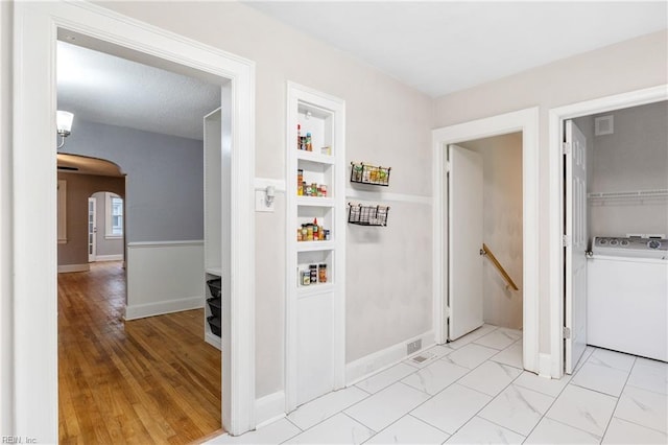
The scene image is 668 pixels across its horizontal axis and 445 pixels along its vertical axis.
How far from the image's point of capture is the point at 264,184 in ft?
6.70

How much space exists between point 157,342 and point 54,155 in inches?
107

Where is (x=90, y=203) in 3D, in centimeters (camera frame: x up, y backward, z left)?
(59, -1014, 741)

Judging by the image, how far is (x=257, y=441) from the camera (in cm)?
187

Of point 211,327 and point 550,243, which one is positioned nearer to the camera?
point 550,243

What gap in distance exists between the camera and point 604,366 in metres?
2.84

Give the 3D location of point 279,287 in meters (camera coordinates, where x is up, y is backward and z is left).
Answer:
(-0.42, -2.13, 0.35)

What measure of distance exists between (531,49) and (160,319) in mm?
4925

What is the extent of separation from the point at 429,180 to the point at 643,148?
220cm

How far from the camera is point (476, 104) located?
10.2 feet

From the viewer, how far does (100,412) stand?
2.18 metres

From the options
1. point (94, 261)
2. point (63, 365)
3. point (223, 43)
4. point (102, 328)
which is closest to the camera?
point (223, 43)

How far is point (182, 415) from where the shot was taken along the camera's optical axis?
7.08 feet

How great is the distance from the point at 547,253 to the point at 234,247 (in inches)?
95.3

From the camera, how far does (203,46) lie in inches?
70.6

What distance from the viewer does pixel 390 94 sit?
2.95 m

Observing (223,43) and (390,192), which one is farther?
(390,192)

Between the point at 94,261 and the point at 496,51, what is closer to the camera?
the point at 496,51

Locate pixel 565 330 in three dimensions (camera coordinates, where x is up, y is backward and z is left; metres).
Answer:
(-0.87, -2.67, -1.85)

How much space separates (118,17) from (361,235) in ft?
6.46

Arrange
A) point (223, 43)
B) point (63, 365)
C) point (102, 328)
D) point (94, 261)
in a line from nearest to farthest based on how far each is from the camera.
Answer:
point (223, 43)
point (63, 365)
point (102, 328)
point (94, 261)

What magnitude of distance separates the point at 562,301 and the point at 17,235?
11.2 ft

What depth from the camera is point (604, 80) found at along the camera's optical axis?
2.44 meters
